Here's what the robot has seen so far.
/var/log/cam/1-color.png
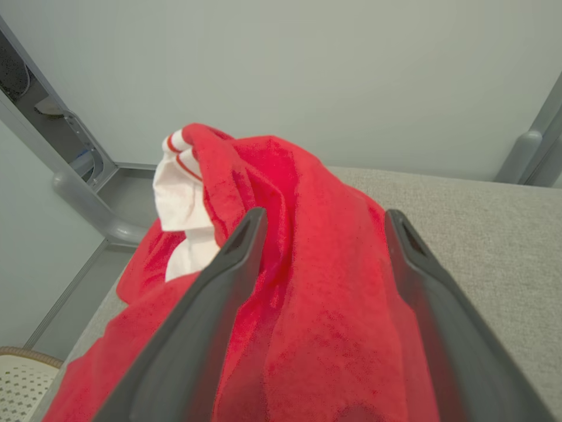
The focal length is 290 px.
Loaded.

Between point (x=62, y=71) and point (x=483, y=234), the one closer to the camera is point (x=483, y=234).
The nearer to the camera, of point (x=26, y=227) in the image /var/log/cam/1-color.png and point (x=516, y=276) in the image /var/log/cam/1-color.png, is point (x=516, y=276) in the image /var/log/cam/1-color.png.
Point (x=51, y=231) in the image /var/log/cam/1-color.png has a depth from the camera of 541 mm.
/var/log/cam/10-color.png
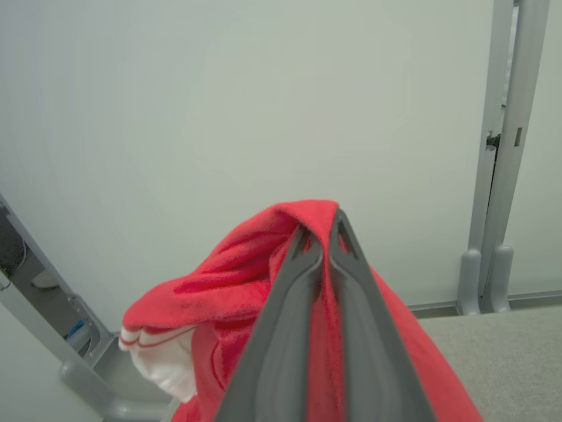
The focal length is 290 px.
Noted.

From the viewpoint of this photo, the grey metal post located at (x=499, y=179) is 484 mm away.
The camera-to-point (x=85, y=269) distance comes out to 709 mm.
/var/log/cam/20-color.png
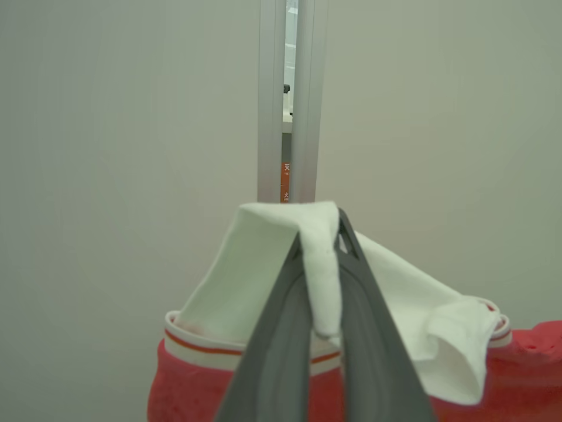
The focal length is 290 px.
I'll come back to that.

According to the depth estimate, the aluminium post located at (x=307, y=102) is 373 mm from the camera.
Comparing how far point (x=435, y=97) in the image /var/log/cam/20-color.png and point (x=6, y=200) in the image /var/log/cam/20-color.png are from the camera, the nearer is point (x=6, y=200) in the image /var/log/cam/20-color.png.
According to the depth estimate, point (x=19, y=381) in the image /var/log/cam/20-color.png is 371 mm from the camera.
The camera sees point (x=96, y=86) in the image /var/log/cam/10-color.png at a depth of 497 mm.
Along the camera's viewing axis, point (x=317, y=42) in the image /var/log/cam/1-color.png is 427 mm out.
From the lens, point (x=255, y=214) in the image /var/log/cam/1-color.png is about 102 mm away.
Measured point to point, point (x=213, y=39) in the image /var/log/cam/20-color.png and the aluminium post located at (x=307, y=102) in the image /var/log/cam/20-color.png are 132 mm apart.
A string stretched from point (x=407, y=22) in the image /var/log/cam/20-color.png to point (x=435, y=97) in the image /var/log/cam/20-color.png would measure 113 mm.
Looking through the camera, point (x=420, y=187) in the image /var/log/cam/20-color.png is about 432 mm away.
